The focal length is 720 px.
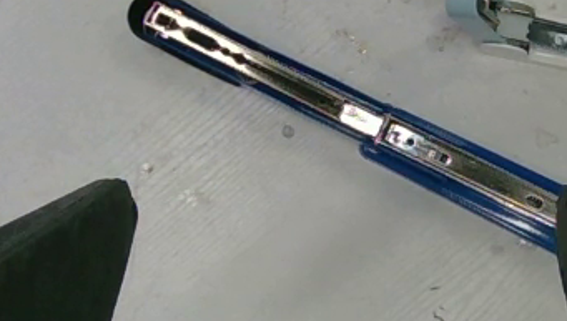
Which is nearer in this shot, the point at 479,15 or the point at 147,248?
the point at 479,15

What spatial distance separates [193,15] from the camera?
0.373 metres

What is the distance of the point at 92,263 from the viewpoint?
0.134 meters

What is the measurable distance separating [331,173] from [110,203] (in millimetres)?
260

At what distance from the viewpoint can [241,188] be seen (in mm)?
398

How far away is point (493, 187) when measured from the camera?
1.203 ft

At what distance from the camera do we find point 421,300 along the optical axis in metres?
0.392

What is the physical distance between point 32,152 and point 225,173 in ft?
0.341

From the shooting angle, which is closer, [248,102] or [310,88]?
[310,88]

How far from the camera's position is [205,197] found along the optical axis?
399 mm

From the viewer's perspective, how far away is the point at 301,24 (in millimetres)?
397

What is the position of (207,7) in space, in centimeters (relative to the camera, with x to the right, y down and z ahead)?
(-4.1, -8.5, 40.0)

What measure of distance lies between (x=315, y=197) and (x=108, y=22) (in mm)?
148

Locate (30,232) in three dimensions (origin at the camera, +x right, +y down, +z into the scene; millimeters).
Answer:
(-38, 11, 115)

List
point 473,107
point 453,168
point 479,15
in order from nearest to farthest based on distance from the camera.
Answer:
1. point 479,15
2. point 453,168
3. point 473,107

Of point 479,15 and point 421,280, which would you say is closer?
point 479,15

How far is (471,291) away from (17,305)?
0.321 m

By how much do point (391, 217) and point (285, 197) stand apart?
5.9cm

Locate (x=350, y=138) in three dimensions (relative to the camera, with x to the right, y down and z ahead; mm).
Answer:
(37, -12, 395)

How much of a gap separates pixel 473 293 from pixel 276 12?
0.189 metres

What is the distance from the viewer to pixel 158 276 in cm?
40.0

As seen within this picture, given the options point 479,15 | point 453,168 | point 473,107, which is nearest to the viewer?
point 479,15

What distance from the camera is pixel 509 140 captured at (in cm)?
39.0
